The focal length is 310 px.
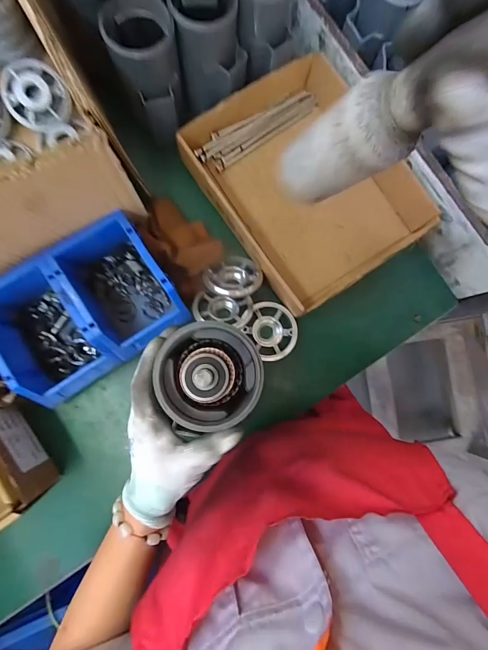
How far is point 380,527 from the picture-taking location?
0.212 meters

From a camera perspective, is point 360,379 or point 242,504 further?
point 360,379

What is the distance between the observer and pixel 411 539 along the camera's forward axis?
19.8 cm

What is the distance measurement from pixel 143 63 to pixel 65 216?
0.669ft

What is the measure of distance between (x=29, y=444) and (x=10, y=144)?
402 millimetres

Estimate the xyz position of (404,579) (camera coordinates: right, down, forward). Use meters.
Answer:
(0.094, 0.149, 0.184)

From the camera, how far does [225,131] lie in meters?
0.455

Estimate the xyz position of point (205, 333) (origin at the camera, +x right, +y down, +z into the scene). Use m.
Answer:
(-0.031, 0.007, 0.253)

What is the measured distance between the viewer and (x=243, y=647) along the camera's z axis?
0.186 meters

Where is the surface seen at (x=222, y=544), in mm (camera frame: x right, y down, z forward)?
(-17, 174, 250)

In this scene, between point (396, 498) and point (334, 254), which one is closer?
point (396, 498)

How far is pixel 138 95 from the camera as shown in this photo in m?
0.391

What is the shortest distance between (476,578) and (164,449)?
0.216 metres

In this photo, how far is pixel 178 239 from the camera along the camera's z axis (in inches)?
17.48

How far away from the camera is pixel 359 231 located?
47.5 cm

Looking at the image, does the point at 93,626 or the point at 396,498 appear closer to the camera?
the point at 396,498

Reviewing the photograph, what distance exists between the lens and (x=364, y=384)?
3.443 ft

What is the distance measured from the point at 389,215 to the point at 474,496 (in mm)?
403

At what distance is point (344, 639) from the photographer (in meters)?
0.171

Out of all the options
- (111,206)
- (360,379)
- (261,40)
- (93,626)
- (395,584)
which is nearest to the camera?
(395,584)

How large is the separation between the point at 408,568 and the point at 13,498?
0.360 m

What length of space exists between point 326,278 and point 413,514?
320mm

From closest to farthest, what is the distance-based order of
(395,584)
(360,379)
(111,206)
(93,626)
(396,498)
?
1. (395,584)
2. (396,498)
3. (93,626)
4. (111,206)
5. (360,379)
